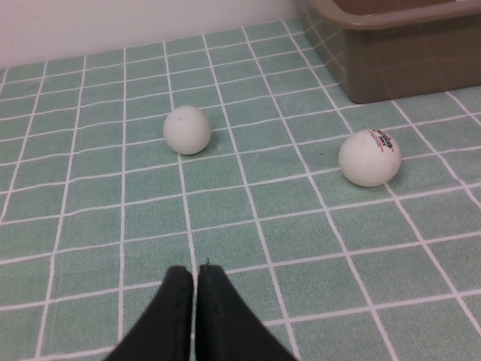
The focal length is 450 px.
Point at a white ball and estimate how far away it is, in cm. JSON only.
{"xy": [370, 149], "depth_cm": 30.7}
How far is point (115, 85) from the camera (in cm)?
49.3
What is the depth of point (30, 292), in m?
0.298
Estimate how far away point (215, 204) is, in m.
0.332
